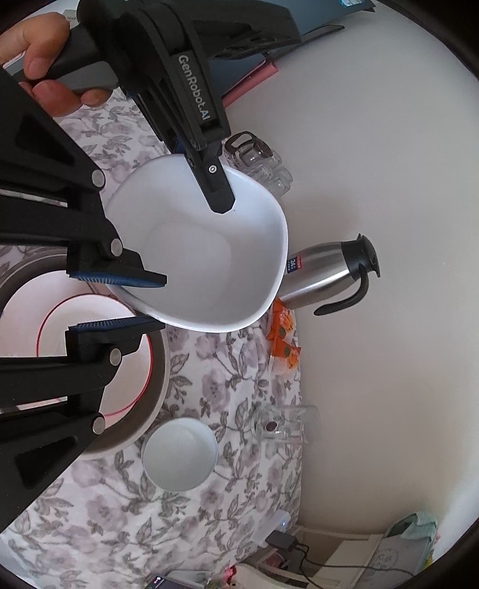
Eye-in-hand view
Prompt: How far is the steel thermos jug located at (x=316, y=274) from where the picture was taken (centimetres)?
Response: About 44.7 cm.

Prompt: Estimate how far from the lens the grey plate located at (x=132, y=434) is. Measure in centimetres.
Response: It's roughly 20.6 cm from the lens.

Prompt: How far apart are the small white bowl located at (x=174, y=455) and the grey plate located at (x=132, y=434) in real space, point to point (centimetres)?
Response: I get 9.8 cm.

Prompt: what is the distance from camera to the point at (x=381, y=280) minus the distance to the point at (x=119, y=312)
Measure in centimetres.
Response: Close to 26.8 cm.

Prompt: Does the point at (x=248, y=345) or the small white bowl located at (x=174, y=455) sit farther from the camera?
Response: The point at (x=248, y=345) is the more distant one.

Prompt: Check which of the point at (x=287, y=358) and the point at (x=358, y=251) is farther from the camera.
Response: The point at (x=287, y=358) is deeper.

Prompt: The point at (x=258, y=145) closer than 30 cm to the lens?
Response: no

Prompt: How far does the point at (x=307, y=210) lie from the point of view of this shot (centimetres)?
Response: Maybe 65.7 cm.

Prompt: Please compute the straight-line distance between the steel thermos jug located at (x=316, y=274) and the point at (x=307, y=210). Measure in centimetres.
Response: Roughly 32.6 cm in a straight line.

